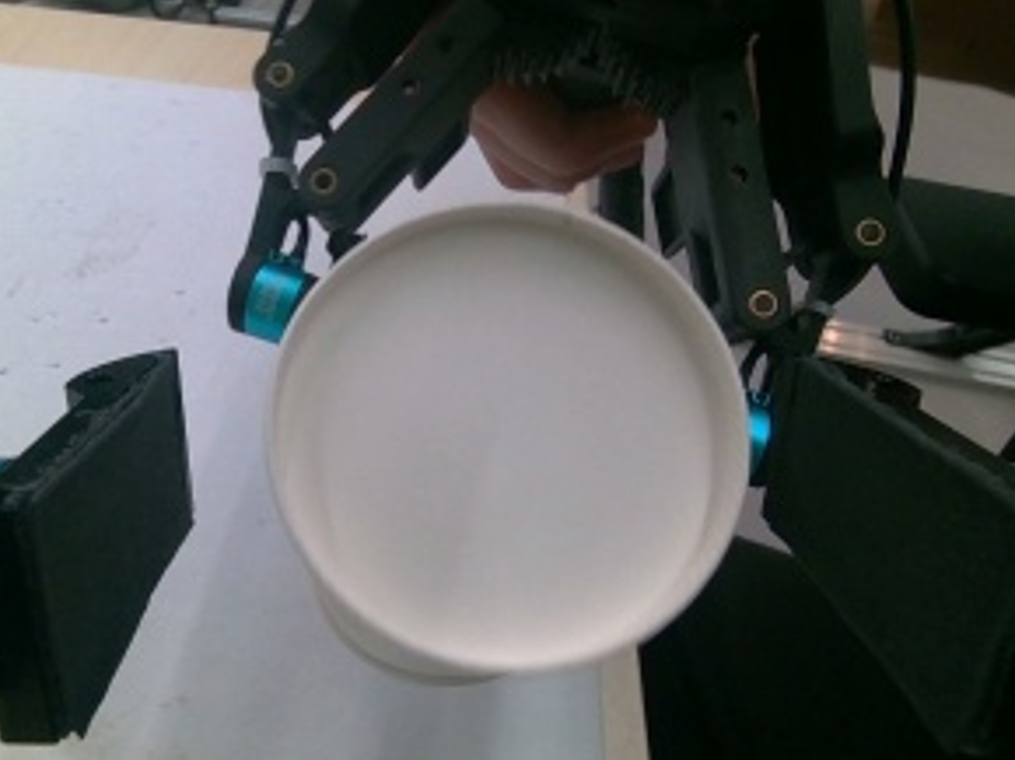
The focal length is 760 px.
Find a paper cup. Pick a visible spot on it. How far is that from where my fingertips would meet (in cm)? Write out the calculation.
Where the fingertips would meet: at (474, 435), depth ≈ 11.4 cm
Paper cup: at (509, 429), depth ≈ 9.2 cm
Forward = object depth - fingertip depth = 9.2 - 11.4 = -2.2 cm
Right of the fingertips ≈ 0.2 cm
Down from the fingertips ≈ -0.2 cm
Straight-line distance = √(forward² + right² + down²) = √((-2.2)² + 0.2² + (-0.2)²) = 2.2 cm
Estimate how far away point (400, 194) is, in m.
0.383
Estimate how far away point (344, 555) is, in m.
0.088
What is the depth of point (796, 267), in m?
0.143
